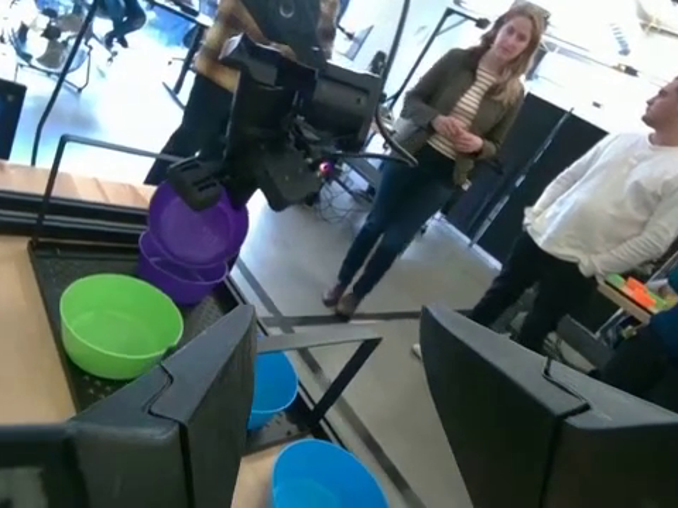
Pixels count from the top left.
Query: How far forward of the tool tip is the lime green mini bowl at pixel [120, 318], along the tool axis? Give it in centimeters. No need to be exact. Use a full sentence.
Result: The axial distance from the jaws to the lime green mini bowl at pixel [120, 318] is 34 cm.
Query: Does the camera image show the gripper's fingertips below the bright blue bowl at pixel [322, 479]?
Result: No.
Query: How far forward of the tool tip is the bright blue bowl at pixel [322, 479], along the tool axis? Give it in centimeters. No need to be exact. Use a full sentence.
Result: The axial distance from the jaws to the bright blue bowl at pixel [322, 479] is 24 cm.
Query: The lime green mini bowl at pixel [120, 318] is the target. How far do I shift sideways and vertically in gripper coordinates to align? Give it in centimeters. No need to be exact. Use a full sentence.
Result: The alignment correction needed for the lime green mini bowl at pixel [120, 318] in the gripper's frame is 21 cm left and 19 cm down.
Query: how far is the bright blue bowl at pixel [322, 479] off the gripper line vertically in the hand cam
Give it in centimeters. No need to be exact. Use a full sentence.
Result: In the gripper's own frame, the bright blue bowl at pixel [322, 479]'s up/down displacement from the approach line is 31 cm down.
